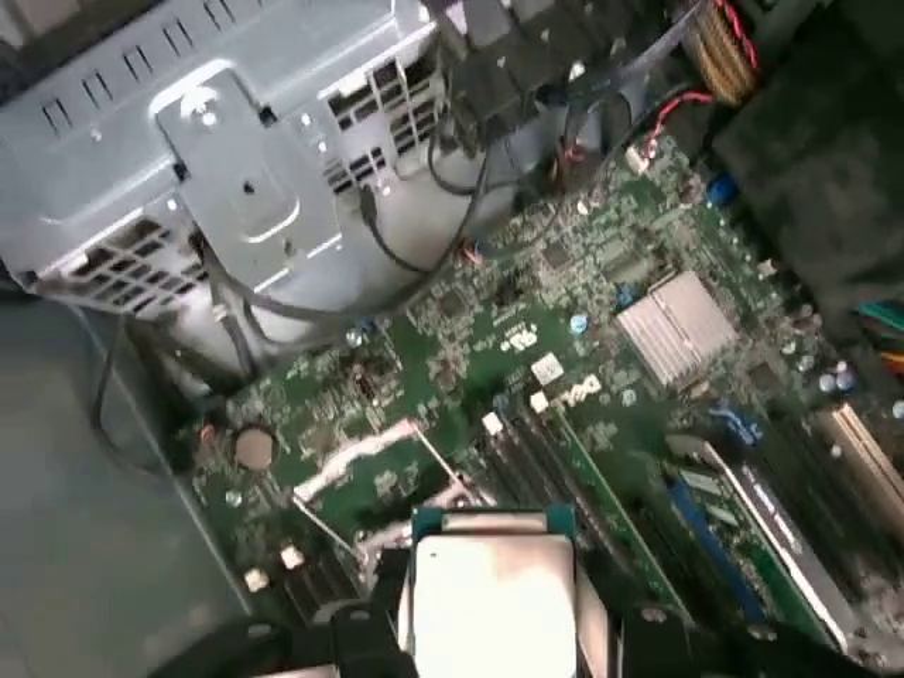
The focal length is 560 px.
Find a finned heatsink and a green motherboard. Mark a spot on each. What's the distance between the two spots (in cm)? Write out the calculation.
Finned heatsink: at (675, 325), depth ≈ 27.2 cm
Green motherboard: at (516, 342), depth ≈ 28.3 cm
Offset across the image ≈ 7.7 cm
Depth offset = 28.3 − 27.2 = 1.1 cm
Distance = √(offset across the image² + depth offset²) = √(7.7² + 1.1²) = 7.8 cm
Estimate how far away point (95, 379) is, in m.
0.269
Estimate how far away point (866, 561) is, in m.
0.267
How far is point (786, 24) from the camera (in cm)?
21.0
